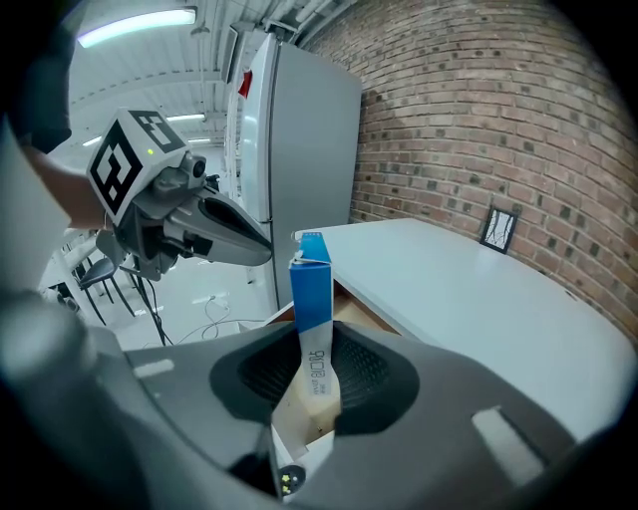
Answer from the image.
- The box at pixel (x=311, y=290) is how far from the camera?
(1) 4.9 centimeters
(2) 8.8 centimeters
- 2
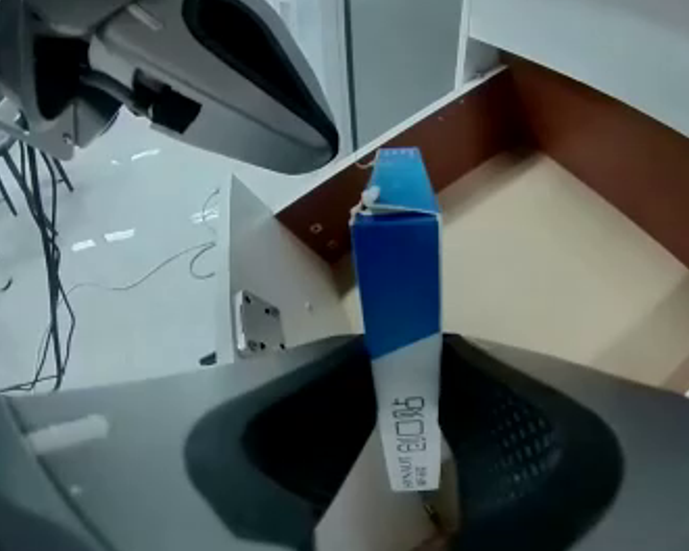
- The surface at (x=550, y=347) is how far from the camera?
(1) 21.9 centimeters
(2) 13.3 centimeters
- 1
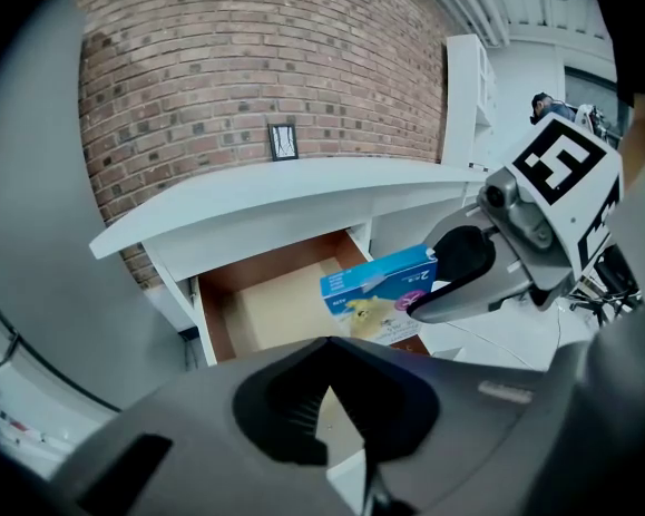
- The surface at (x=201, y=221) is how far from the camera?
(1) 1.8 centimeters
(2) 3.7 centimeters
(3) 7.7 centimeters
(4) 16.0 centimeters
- 4
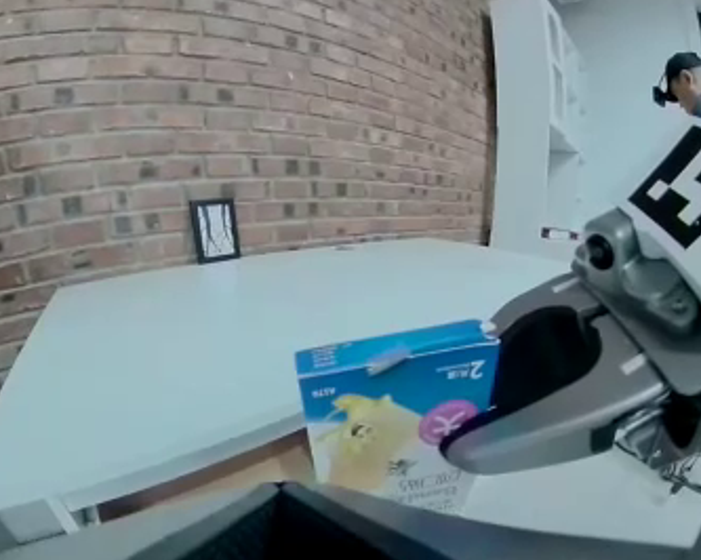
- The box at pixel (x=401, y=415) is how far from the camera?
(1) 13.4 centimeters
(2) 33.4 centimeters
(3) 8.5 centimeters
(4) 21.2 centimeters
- 1
